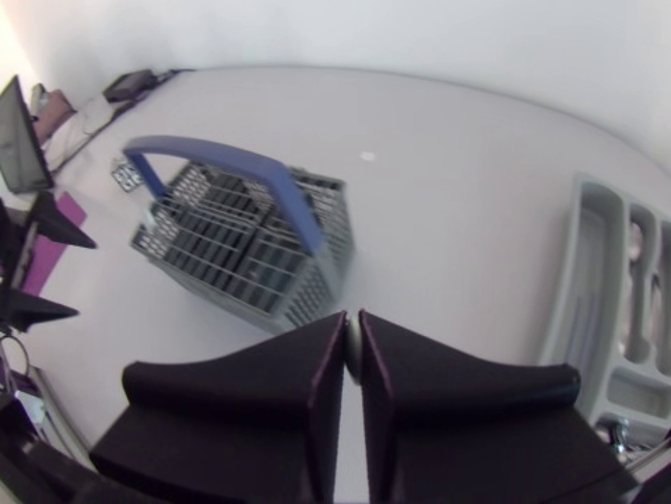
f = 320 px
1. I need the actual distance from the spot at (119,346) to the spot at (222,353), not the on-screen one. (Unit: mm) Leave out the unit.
193
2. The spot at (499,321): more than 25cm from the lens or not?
Yes
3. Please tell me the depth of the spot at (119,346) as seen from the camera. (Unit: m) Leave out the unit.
0.386
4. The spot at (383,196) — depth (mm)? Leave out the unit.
435
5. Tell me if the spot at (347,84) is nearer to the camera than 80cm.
Yes
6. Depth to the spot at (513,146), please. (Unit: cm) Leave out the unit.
44.4
